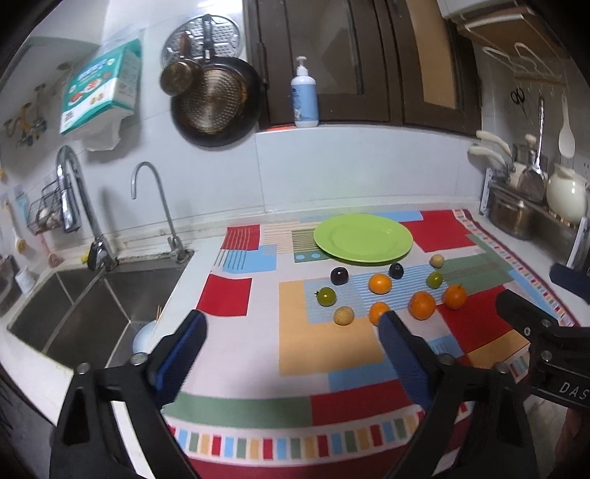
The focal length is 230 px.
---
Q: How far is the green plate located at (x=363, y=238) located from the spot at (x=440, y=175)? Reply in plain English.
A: Straight line: 33.7 cm.
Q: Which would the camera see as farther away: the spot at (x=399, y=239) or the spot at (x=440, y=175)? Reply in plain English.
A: I'd go with the spot at (x=440, y=175).
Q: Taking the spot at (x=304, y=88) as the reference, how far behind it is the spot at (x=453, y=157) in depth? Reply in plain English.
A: The gap is 7.9 cm.
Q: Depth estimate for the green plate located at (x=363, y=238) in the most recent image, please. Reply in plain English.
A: It's roughly 48.5 cm from the lens.
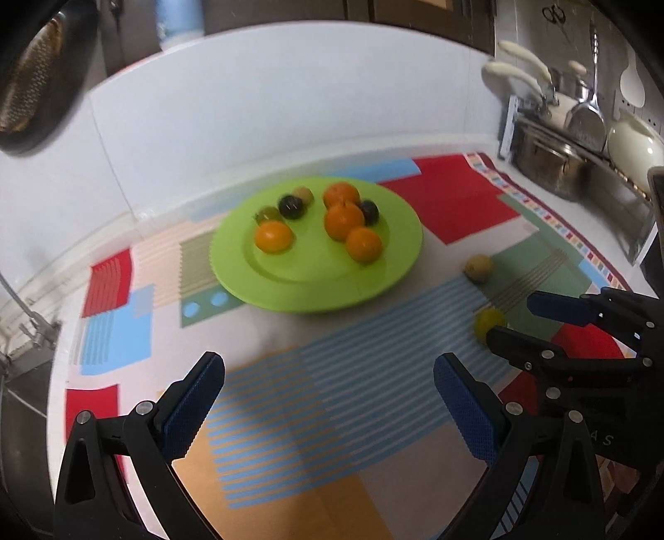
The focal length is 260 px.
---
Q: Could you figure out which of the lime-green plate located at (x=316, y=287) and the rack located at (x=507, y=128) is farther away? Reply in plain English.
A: That's the rack.
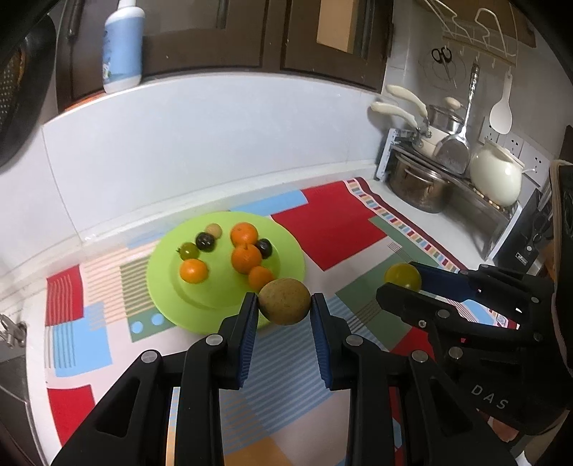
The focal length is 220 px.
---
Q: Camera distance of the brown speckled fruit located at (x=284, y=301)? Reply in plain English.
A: Depth: 10.9 cm.
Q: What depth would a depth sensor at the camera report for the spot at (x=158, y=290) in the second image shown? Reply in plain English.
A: Maybe 23.5 cm.
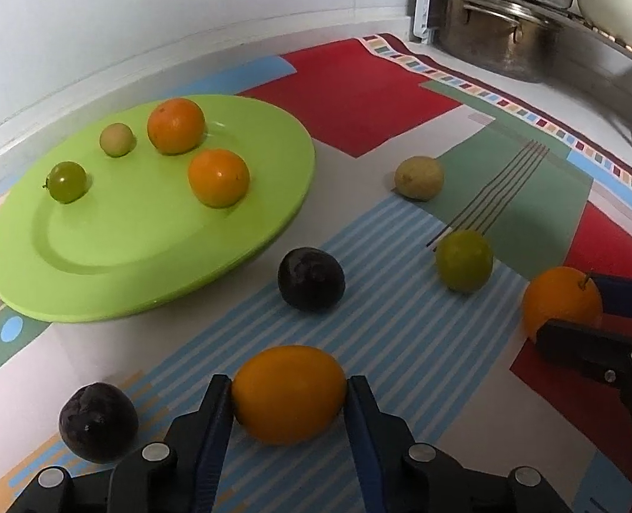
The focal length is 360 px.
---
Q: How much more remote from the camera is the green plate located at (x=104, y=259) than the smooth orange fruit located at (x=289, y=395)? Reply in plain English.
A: I'd say 6.6 cm.
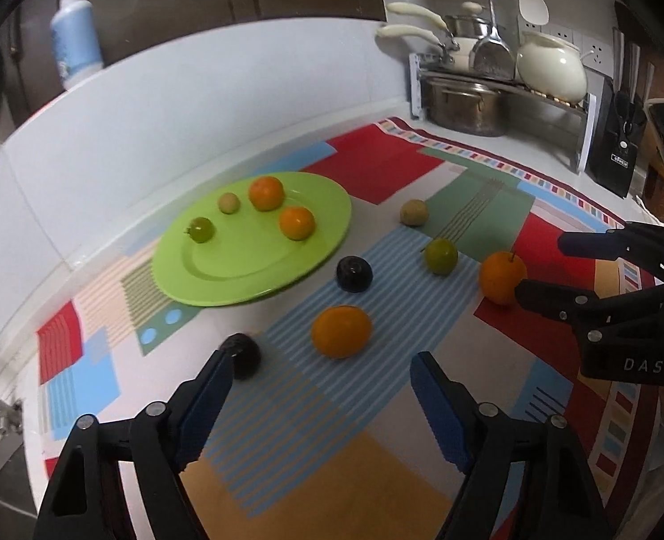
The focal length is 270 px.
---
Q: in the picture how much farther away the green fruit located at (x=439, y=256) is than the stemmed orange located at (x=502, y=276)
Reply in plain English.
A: My estimate is 3.4 cm.
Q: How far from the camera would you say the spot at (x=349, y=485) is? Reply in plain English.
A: About 11.1 cm from the camera.
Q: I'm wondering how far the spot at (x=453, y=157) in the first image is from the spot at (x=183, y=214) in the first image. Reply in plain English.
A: Around 79.0 cm, point to point.
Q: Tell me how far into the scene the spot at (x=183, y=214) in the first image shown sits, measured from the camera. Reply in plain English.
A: That's 56.0 cm.
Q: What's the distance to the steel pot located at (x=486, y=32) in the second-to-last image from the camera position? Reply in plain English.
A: Looks like 39.0 cm.
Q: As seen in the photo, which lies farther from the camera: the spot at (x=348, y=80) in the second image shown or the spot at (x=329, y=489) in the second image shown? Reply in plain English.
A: I think the spot at (x=348, y=80) in the second image shown.
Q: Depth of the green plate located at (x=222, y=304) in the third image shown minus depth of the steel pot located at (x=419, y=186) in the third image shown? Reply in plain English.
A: Roughly -20.8 cm.
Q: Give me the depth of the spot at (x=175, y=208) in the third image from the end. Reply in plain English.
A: About 32.3 cm.
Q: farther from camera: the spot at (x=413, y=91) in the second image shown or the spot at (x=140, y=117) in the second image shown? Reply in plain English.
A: Probably the spot at (x=413, y=91) in the second image shown.
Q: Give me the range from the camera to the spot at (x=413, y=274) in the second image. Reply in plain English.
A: Roughly 22.4 cm from the viewpoint.
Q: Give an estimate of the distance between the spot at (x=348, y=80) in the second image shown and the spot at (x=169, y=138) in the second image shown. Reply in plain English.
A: Around 24.2 cm.
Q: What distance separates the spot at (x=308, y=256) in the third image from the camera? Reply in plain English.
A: It's 33.2 cm away.
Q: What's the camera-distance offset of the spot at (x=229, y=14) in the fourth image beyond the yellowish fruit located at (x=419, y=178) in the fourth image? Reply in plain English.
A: 10.6 cm farther.
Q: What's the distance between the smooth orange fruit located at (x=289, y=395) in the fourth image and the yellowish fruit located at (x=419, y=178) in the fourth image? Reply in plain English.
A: Approximately 14.1 cm.
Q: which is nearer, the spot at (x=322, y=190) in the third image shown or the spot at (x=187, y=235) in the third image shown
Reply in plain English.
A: The spot at (x=187, y=235) in the third image shown, it seems.
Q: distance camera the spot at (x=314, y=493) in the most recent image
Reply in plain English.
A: Roughly 10.8 cm.
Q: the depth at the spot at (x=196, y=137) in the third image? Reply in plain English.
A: It's about 27.8 cm away.
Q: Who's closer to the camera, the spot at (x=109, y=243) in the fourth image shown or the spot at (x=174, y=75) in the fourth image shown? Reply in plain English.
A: Closer: the spot at (x=109, y=243) in the fourth image shown
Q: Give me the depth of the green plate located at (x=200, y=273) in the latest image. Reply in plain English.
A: I'd estimate 23.6 cm.
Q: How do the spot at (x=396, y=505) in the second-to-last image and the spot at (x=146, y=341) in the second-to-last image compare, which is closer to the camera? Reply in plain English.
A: The closer one is the spot at (x=396, y=505) in the second-to-last image.
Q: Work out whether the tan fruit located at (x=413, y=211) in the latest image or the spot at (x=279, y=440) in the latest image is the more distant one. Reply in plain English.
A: The tan fruit located at (x=413, y=211) in the latest image, it's more distant.
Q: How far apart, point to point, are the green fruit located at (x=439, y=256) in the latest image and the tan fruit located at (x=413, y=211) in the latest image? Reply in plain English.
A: Close to 6.4 cm.
